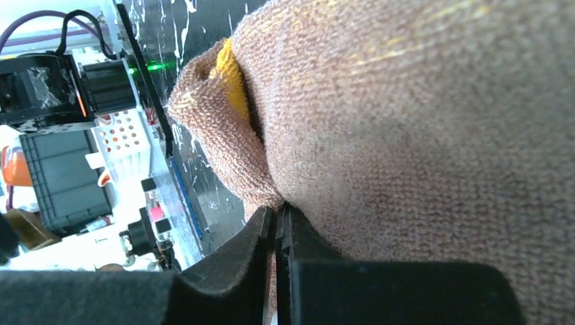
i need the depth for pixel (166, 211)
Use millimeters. 883
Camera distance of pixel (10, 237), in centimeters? 13.5
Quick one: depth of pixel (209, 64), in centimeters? 12.8
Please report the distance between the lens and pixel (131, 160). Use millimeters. 681
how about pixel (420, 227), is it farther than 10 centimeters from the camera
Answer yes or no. no
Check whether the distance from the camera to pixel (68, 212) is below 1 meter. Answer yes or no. no
